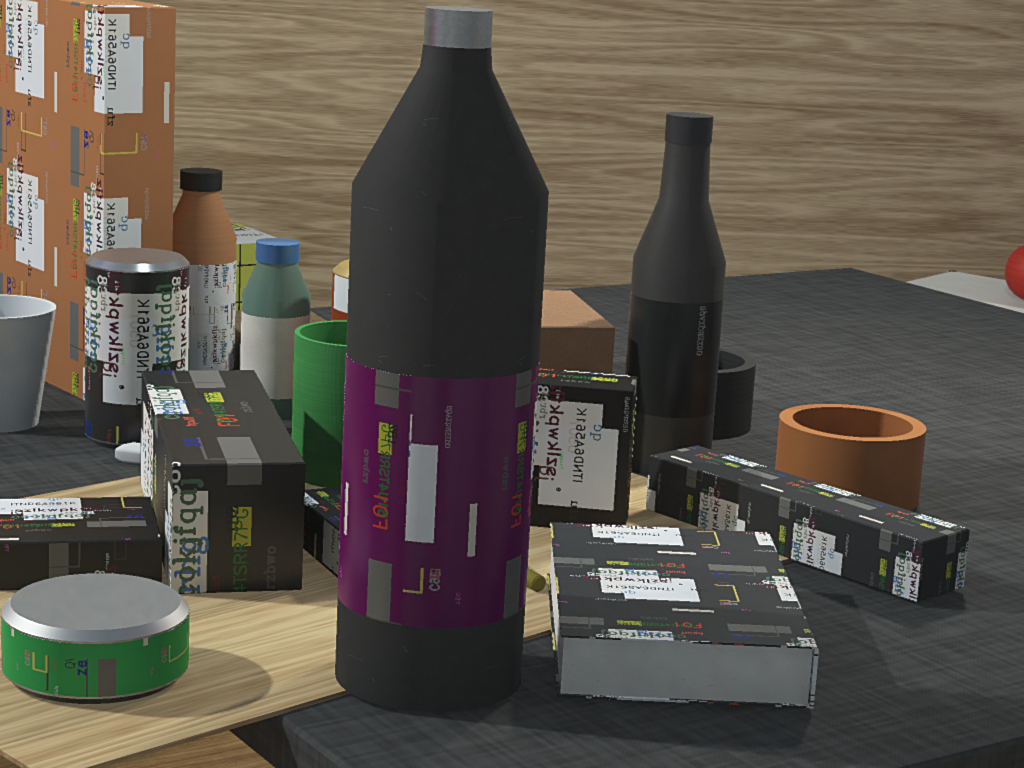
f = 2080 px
Operator: The box near (222, 482) is how far from the camera?
A: 0.51 m
B: 1.07 m
C: 0.74 m
Robot: B
Operator: Depth check: which is nearer the camera, the book near (677, 617) or the bottle near (677, 301)?
A: the book
B: the bottle
Robot: A
Operator: the can near (130, 334) further than 2.7 m from cam
A: No
B: Yes
Robot: A
Operator: Depth reading at pixel (299, 433)?
A: 5.80 m
B: 2.73 m
C: 1.28 m
D: 12.35 m
Robot: C
Operator: Pixel (528, 109) is how far from the camera?
A: 9.06 m
B: 5.77 m
C: 2.35 m
D: 3.68 m
Robot: D
Operator: Check whether the distance from the camera to pixel (922, 106) is below 2.3 m.
A: No
B: Yes
Robot: A
Operator: What distance is pixel (997, 693) from the camera at?
A: 0.53 m
B: 1.91 m
C: 1.01 m
D: 0.28 m
Robot: C
Operator: What's the z-distance of pixel (119, 554) from the camera?
A: 1.91 m
B: 3.38 m
C: 1.08 m
Robot: C
